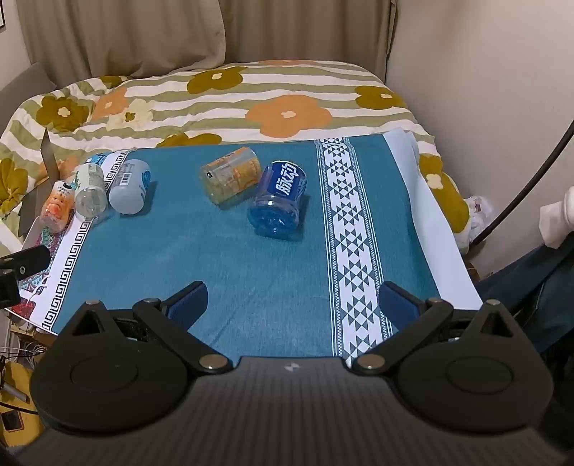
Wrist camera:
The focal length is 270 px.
Input: What's the depth to point 400,341?
Output: Roughly 6.3 cm from the viewpoint.
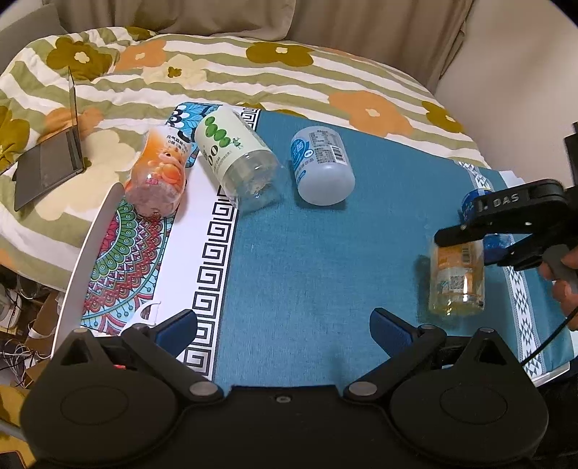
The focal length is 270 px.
Input: What's the depth to point 321,188?
Output: Roughly 26.5 cm from the viewpoint.
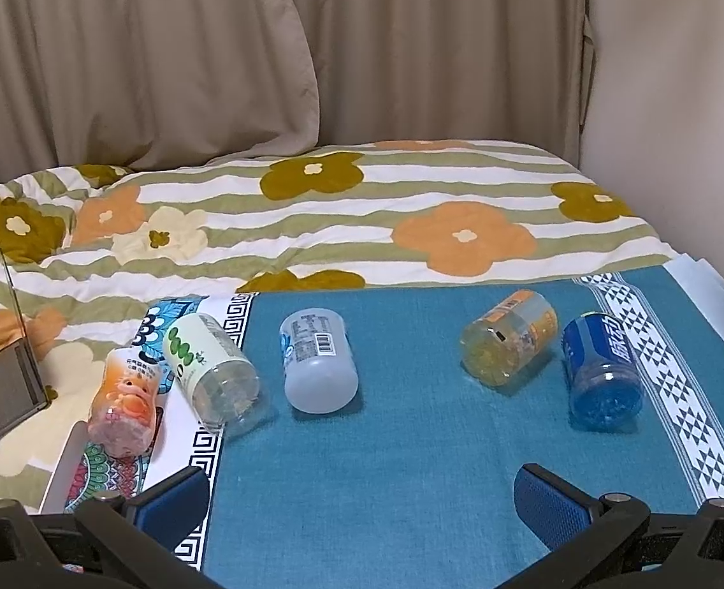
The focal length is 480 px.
Input: What's the depth to point 601,390?
Output: Roughly 33.2 cm from the viewpoint.
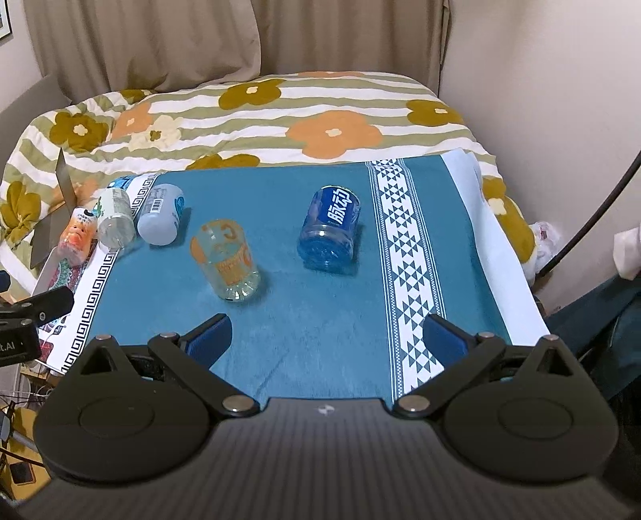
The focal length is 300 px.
Input: What's the depth to point 164,34?
Output: Roughly 102.5 cm from the viewpoint.
